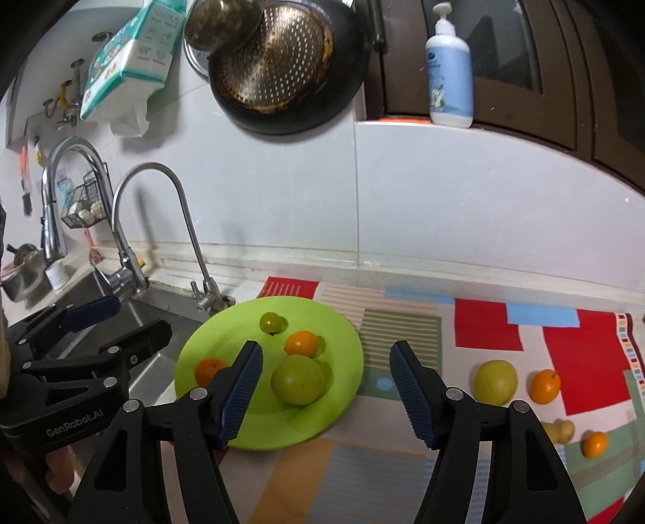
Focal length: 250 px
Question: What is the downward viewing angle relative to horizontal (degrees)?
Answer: 30 deg

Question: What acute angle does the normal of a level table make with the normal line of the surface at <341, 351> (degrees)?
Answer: 16 deg

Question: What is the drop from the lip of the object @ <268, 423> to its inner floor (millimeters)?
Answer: 16 mm

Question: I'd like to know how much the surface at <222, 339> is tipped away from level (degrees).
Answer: 18 deg

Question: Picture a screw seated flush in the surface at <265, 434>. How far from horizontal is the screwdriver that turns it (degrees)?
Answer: 73 deg

